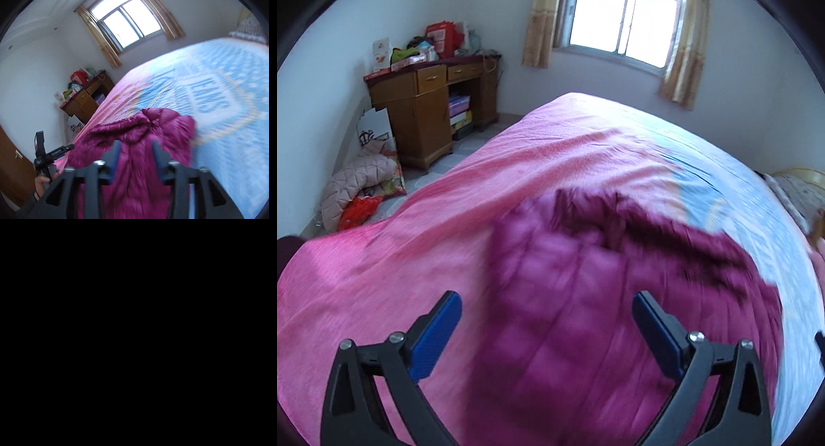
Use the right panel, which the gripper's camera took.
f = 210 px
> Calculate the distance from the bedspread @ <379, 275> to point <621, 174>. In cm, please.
About 36.6 centimeters apart.
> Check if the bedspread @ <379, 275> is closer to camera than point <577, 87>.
yes
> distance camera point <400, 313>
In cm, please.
I'd estimate 13.3 centimeters.
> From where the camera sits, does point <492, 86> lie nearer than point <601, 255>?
no
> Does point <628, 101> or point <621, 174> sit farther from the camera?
Point <628, 101>, I'd say.
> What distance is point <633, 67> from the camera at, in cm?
123.0 centimeters, roughly.
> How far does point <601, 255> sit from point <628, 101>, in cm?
My estimate is 184.8 centimeters.
